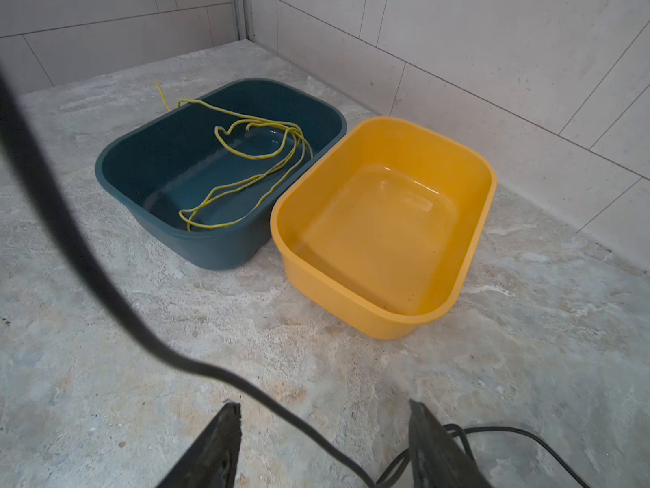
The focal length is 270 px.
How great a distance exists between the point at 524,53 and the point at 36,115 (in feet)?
2.108

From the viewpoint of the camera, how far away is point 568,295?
0.983 ft

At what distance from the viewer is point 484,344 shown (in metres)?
0.254

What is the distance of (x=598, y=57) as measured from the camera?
313mm

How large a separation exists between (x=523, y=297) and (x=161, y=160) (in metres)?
0.418

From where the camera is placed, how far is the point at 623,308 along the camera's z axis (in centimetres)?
29.8

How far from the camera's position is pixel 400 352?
240 millimetres

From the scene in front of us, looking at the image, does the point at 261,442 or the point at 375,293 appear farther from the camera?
the point at 375,293

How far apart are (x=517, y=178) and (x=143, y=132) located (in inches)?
19.17

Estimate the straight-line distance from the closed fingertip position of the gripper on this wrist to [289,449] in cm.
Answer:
13.1

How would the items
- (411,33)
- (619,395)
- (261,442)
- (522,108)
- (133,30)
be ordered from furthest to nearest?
(133,30)
(411,33)
(522,108)
(619,395)
(261,442)

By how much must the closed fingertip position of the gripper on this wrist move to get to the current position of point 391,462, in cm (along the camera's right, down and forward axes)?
(5.0, 9.3, 10.1)

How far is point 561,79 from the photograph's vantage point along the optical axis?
1.116 ft

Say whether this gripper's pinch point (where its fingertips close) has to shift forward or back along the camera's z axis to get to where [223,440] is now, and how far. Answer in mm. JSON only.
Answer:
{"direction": "back", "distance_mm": 17}

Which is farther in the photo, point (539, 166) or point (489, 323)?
point (539, 166)

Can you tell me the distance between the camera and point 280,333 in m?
0.239

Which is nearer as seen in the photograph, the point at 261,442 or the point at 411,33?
the point at 261,442

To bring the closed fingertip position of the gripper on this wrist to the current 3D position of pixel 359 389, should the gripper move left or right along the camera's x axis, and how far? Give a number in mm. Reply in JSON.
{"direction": "right", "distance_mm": 30}

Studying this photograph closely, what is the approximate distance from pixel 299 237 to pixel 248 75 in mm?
379

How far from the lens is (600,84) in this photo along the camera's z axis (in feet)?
1.051

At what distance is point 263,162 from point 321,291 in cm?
21.5

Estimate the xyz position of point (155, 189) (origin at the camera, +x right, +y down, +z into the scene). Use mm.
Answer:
(-190, -56, 310)

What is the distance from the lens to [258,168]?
0.359m

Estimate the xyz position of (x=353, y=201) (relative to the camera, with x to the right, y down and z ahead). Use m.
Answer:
(0.035, -0.047, 0.343)

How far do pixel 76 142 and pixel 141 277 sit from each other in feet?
0.774

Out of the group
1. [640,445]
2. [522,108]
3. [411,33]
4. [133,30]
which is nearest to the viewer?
[640,445]

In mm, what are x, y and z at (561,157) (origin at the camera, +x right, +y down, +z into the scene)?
(310, -104, 371)
